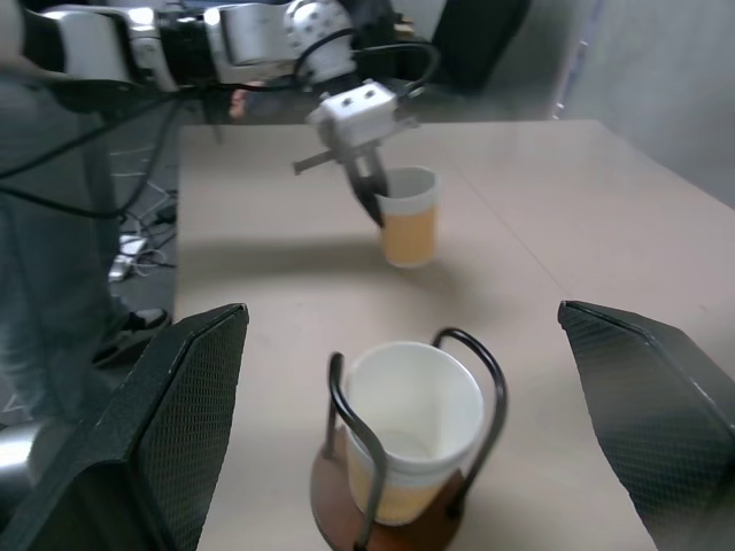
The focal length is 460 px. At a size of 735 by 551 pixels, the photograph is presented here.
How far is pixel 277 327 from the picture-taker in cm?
39.7

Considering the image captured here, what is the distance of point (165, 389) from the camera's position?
0.217ft

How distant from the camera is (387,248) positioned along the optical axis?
0.472 metres

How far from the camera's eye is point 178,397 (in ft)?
0.222

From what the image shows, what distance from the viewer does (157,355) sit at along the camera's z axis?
7.3 centimetres

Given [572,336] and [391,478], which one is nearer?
[572,336]

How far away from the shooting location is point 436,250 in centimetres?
50.0

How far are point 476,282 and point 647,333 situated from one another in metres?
0.395

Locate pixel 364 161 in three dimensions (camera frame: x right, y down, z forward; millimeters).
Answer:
(4, -103, 409)

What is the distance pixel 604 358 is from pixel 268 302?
359 mm

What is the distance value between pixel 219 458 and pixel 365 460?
5.90 inches

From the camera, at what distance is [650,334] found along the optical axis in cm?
7.6

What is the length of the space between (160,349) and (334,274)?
0.381 meters

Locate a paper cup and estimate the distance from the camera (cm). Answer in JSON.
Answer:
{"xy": [410, 217], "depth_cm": 44.2}

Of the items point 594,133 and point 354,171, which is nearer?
point 354,171

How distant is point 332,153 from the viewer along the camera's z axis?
386mm

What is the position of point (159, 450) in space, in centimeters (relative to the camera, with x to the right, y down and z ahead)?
(-2.8, 2.4, 6.2)

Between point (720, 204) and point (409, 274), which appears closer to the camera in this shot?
point (409, 274)
